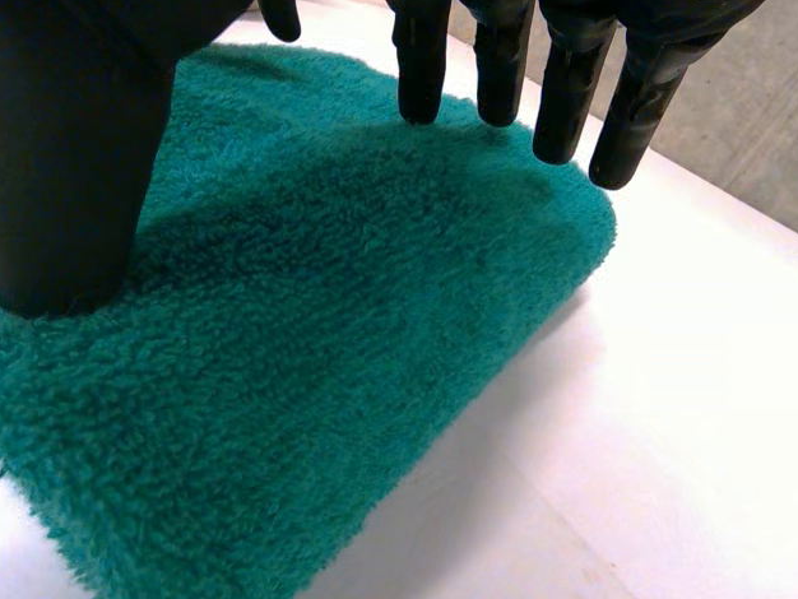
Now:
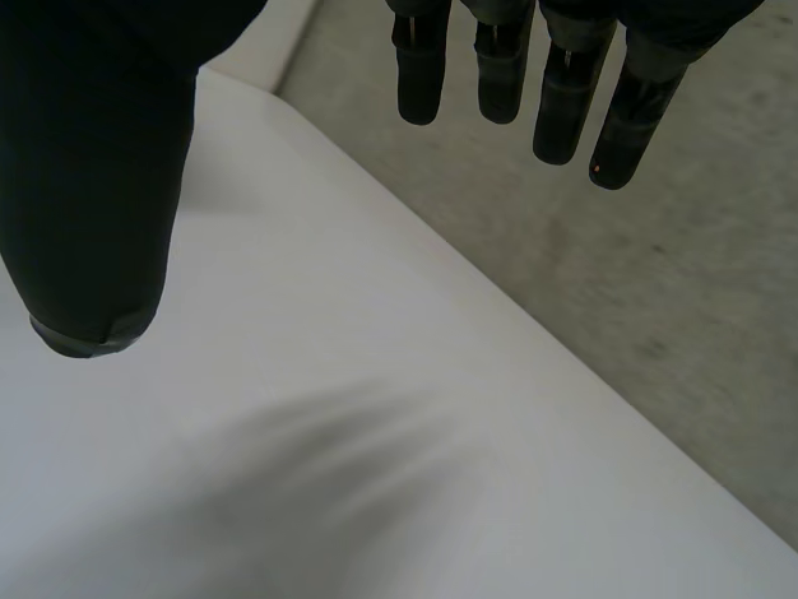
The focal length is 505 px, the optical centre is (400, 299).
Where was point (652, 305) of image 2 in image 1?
out of view
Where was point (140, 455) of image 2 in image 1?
[449, 469]
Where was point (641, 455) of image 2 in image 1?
out of view
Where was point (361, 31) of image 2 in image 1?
out of view
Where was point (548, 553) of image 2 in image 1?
out of view
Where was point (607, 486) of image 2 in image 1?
out of view
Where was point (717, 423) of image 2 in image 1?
out of view
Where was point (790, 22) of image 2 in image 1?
out of view
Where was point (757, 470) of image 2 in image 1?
out of view
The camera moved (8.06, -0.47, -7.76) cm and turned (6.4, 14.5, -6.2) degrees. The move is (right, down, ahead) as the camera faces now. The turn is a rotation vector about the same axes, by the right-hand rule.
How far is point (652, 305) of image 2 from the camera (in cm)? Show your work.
In image 1: out of view, so can't triangulate
Depth: about 60.9 cm
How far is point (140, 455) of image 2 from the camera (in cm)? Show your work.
In image 1: (449, 469)
Lens distortion: small
With the camera's turn undone = (449, 469) rotated by (-6.4, -14.5, 6.2) degrees = (297, 535)
Parallax in x = 297 - 140 = 157 px
Pixels from centre = 297 - 400 = -103 px
Depth = (focal length * move right - pixels from centre * move ahead) / parallax = (505 * 8.06 - (-103) * (-7.76)) / 157 = (4070.3 - 799.28) / 157 = 3271.02 / 157 = 20.8 cm
